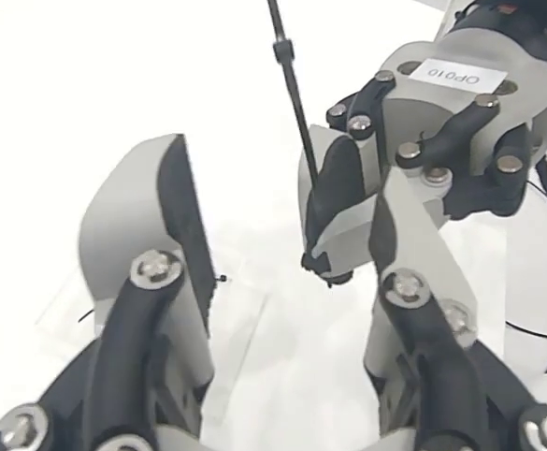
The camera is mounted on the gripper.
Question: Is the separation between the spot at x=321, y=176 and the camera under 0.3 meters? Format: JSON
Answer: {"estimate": true}

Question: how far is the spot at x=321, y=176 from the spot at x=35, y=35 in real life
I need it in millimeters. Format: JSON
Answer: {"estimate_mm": 411}

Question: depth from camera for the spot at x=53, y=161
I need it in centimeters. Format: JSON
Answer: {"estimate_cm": 35.4}

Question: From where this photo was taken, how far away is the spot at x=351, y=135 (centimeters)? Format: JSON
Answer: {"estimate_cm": 15.9}

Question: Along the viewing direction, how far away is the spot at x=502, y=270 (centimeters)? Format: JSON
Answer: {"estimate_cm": 37.0}

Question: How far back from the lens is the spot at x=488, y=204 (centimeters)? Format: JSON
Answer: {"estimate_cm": 15.5}

